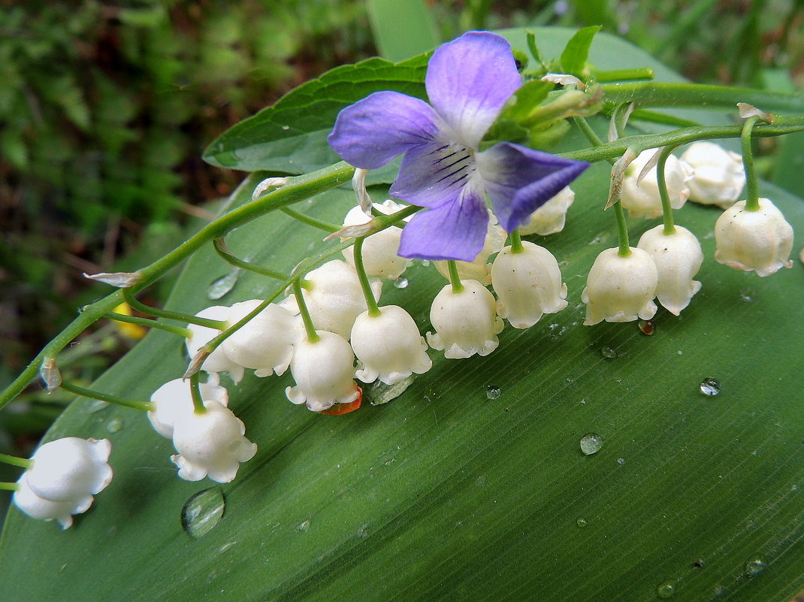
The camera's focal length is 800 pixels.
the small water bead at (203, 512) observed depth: 8.2 cm
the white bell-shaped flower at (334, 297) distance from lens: 7.9 cm
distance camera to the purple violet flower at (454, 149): 6.7 cm
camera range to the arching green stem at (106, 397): 8.0 cm
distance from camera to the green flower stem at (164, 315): 7.4 cm
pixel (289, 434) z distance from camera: 8.3 cm
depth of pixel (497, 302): 7.8 cm
